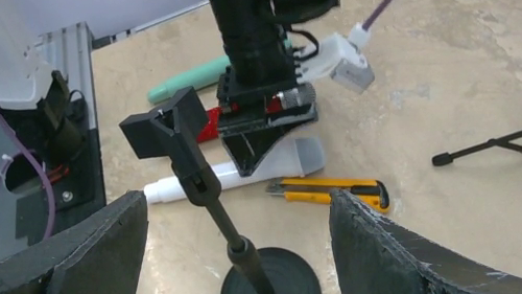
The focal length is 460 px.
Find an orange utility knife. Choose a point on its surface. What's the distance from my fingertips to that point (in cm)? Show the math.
Where the fingertips would meet: pixel (236, 200), depth ≈ 14.8 cm
Orange utility knife: pixel (300, 189), depth ≈ 54.8 cm
Ahead = object depth - fingertip depth = 54.8 - 14.8 = 40.0 cm
Right of the fingertips ≈ 7.2 cm
Down from the fingertips ≈ 5.8 cm
Total distance = sqrt(ahead^2 + right^2 + down^2) = sqrt(40.0^2 + 7.2^2 + 5.8^2) = 41.1 cm
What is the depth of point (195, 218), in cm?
57.5
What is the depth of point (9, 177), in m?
0.670
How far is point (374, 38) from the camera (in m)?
0.688
